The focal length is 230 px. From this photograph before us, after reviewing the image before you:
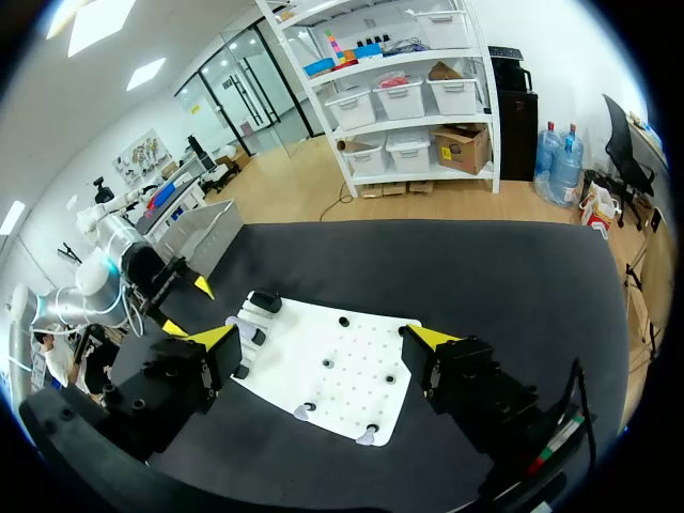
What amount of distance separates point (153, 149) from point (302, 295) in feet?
15.579

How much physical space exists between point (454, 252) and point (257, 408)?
36.3 cm

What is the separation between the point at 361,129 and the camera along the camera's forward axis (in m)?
1.336

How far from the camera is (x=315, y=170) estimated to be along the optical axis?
8.256ft

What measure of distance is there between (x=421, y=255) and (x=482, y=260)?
9.5 centimetres

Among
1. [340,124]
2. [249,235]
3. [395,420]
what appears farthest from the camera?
[340,124]

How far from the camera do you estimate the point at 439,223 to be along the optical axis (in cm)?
34.5

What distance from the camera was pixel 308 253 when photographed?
16.62 inches

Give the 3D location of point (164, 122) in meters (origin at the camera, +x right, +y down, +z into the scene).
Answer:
(-3.314, -2.558, 3.096)

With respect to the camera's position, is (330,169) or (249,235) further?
(330,169)

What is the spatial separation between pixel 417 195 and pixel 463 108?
767 millimetres

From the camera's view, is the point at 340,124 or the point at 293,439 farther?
the point at 340,124

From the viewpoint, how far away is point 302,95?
299.3cm

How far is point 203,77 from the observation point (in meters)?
2.822

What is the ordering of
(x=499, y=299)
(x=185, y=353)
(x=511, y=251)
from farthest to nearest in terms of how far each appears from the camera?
(x=511, y=251)
(x=499, y=299)
(x=185, y=353)

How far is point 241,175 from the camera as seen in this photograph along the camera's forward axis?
11.691ft

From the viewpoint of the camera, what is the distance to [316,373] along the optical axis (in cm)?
25.3

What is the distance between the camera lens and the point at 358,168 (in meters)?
1.663

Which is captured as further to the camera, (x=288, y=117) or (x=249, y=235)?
(x=288, y=117)

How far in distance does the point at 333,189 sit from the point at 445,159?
3.460 feet

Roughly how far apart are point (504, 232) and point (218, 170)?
4113mm

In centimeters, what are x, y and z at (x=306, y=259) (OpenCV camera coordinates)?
(-4.2, 1.8, 41.4)

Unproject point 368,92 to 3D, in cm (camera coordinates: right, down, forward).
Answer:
(24.0, -96.1, 112.7)
